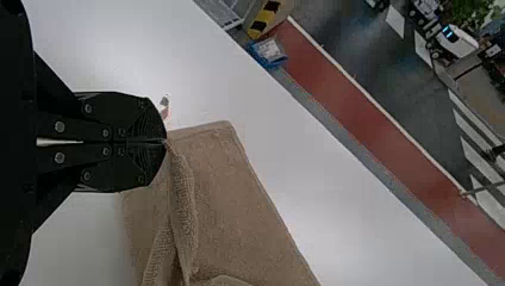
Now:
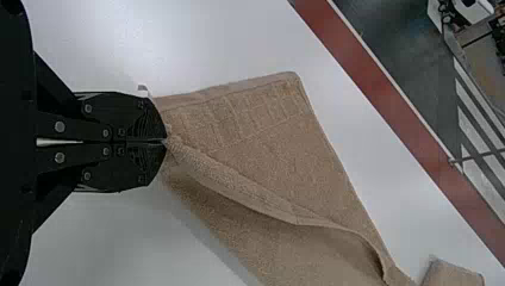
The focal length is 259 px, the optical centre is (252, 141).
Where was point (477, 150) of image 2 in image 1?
[489, 181]
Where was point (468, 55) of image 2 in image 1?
[462, 86]
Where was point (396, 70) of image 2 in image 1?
[392, 107]
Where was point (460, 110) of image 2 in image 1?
[464, 141]
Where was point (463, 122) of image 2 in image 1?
[470, 153]
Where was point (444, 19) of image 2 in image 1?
[433, 55]
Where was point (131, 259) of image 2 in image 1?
out of view
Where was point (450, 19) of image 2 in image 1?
[439, 55]
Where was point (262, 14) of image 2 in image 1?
[246, 91]
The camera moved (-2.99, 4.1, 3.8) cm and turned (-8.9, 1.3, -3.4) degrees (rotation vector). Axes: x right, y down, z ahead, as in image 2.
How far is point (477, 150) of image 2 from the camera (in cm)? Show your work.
In image 1: (489, 181)
Lens distortion: small
Without the rotation = (489, 181) rotated by (8.9, -1.3, 3.4) degrees = (473, 153)
Disparity in x = 473 - 477 = -4 px, too small to triangulate
Depth by eye: about 371.3 cm
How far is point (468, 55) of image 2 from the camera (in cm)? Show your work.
In image 1: (462, 86)
Lens distortion: small
Without the rotation = (462, 86) rotated by (8.9, -1.3, 3.4) degrees = (465, 57)
Disparity in x = 465 - 468 = -3 px, too small to triangulate
Depth by eye: about 576.8 cm
